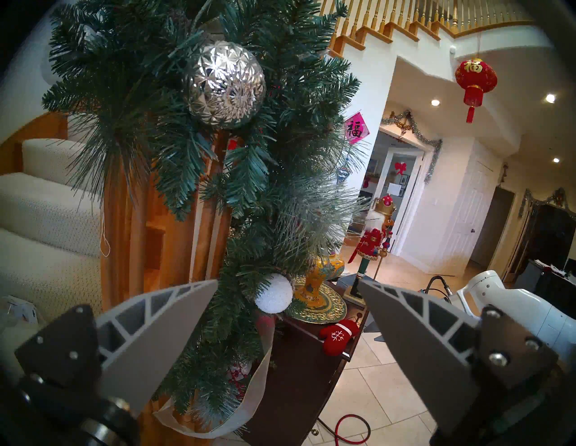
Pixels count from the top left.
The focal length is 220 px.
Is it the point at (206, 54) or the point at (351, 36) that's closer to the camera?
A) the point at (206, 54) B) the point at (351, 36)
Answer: A
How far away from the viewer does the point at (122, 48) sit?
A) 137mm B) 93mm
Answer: A
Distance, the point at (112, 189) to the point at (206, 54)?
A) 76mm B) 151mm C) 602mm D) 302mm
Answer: D
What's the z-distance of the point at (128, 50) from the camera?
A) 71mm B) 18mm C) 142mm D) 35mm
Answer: C
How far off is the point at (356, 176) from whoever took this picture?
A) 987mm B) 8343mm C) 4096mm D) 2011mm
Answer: D
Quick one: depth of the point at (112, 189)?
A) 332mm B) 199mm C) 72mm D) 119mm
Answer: A
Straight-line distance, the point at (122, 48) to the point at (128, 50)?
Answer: 6mm.
